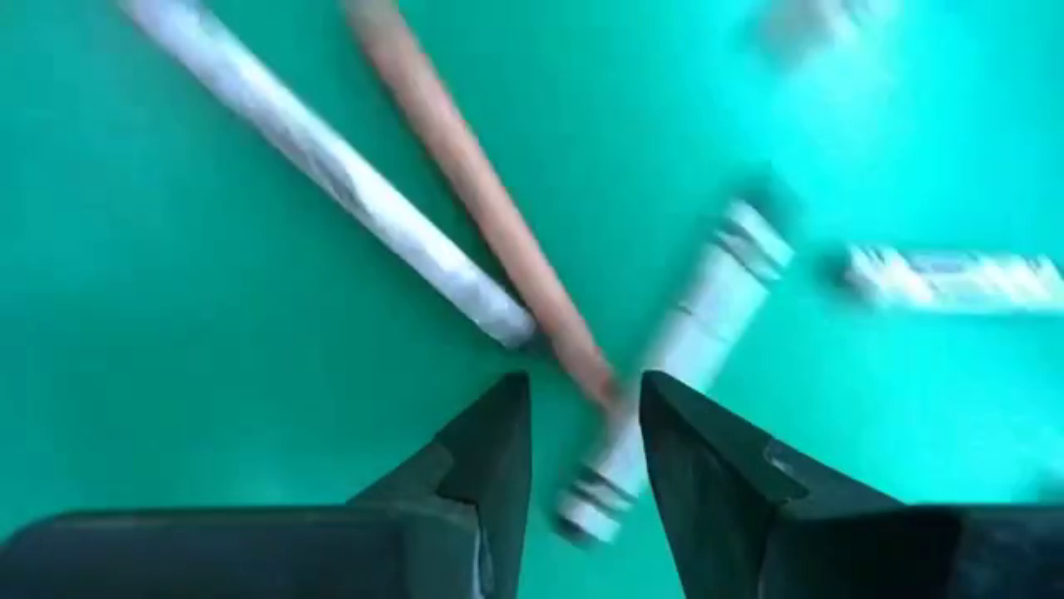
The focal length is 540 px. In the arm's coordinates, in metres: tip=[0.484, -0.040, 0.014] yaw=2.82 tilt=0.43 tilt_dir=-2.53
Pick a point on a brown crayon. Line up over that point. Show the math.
Brown crayon: at (482, 198)
Where the gripper would land: (582, 396)
Offset right in the image ~ -0.021 m
Offset up in the image ~ 0.038 m
Image right, in the arm's axes = (cos(yaw), sin(yaw)) = (cos(2.82), sin(2.82)) = (-0.949, 0.316)
Image up, in the arm's axes = (-sin(yaw), cos(yaw)) = (-0.316, -0.949)
Move = offset right * image right + offset up * image up = -0.021 * (-0.949, 0.316) + 0.038 * (-0.316, -0.949) = (0.008, -0.043) m
Target = tip + move = (0.484, -0.040) + (0.008, -0.043) = (0.492, -0.083) m
Distance to move = sqrt(0.008**2 + (-0.043)**2) = 0.044 m
Lined up already (within 0.02 m)? 0.044 >= 0.02, so no
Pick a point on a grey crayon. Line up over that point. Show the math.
Grey crayon: at (699, 325)
Where the gripper would land: (582, 396)
Offset right in the image ~ 0.026 m
Offset up in the image ~ 0.014 m
Image right, in the arm's axes = (cos(yaw), sin(yaw)) = (cos(2.82), sin(2.82)) = (-0.949, 0.316)
Image up, in the arm's axes = (-sin(yaw), cos(yaw)) = (-0.316, -0.949)
Move = offset right * image right + offset up * image up = 0.026 * (-0.949, 0.316) + 0.014 * (-0.316, -0.949) = (-0.029, -0.005) m
Target = tip + move = (0.484, -0.040) + (-0.029, -0.005) = (0.455, -0.045) m
Distance to move = sqrt((-0.029)**2 + (-0.005)**2) = 0.029 m
Lined up already (within 0.02 m)? 0.029 >= 0.02, so no
